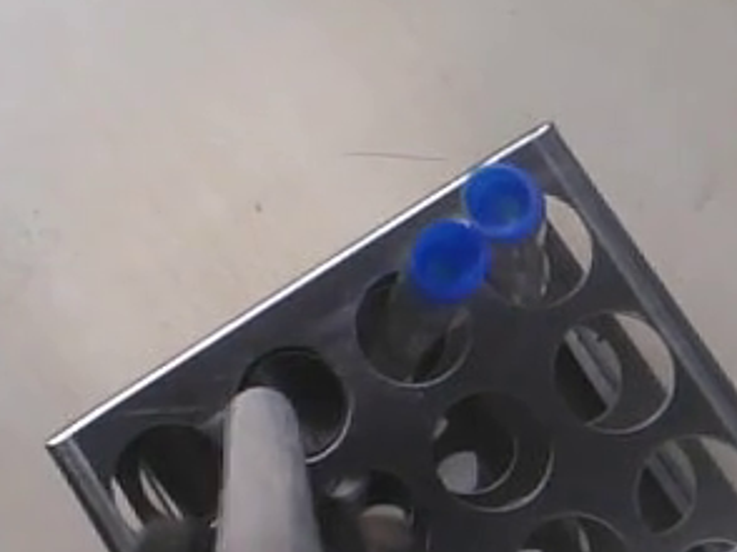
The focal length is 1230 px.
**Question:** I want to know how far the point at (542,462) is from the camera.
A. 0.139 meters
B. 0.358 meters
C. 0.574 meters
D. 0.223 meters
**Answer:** D

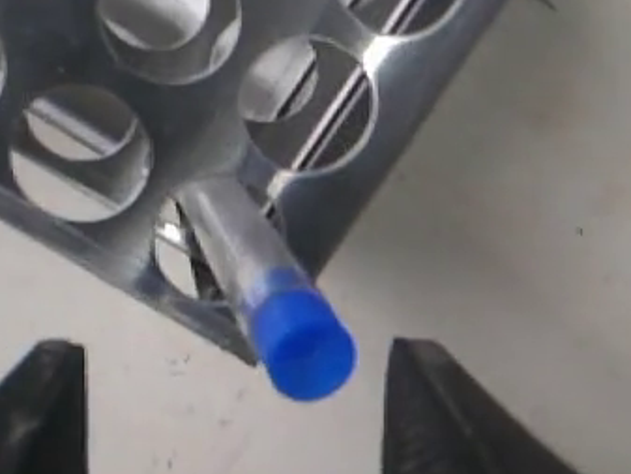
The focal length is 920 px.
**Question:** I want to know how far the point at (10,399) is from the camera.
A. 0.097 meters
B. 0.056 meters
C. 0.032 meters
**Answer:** A

